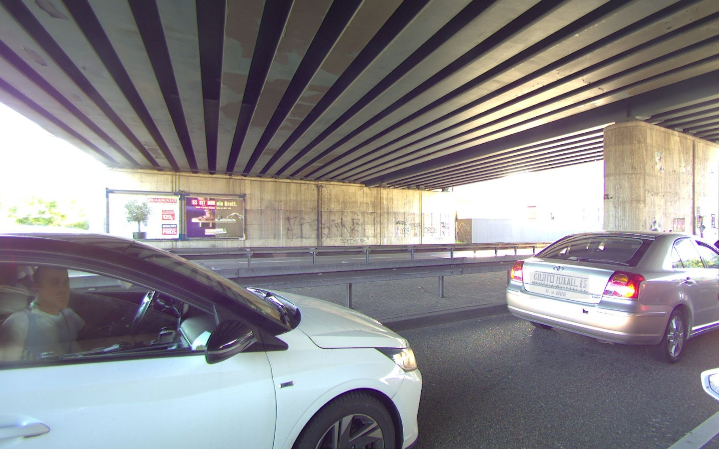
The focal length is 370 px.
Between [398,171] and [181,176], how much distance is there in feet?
49.6

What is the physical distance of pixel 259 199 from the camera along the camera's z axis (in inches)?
997

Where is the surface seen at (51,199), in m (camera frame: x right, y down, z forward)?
(-35.88, -3.09, 42.62)

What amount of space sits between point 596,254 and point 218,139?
15343 mm

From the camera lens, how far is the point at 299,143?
16966mm

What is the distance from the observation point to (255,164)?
22.9 m

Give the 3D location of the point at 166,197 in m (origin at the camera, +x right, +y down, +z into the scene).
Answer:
(-11.94, -1.72, 22.45)

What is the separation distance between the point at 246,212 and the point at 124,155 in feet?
24.8

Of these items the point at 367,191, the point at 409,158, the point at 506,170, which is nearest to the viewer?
the point at 409,158

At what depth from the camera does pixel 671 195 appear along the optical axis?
13.4m

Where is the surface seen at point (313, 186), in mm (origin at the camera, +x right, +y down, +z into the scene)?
(-3596, -2880, 27339)

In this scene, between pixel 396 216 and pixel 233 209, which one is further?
pixel 396 216

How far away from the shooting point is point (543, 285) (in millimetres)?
4509

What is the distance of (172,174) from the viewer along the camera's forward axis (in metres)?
22.7

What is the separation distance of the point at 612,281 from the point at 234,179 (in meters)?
23.6

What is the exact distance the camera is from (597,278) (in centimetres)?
409

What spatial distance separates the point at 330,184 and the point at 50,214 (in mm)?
37125

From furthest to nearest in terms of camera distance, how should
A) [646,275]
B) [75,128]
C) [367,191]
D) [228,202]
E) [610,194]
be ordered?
[367,191] → [228,202] → [75,128] → [610,194] → [646,275]

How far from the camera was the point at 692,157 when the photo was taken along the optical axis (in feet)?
46.7

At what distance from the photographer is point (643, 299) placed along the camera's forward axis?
3944 millimetres

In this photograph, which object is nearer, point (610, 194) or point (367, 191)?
point (610, 194)

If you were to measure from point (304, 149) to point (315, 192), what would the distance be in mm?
7396
